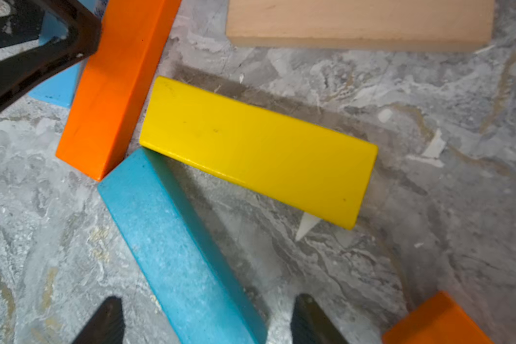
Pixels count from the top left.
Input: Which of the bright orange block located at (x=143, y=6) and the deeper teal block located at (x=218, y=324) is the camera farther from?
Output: the bright orange block
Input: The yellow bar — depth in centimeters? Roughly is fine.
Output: 12 centimetres
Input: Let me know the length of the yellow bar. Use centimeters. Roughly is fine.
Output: 9 centimetres
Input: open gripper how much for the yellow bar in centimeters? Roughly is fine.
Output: 3 centimetres
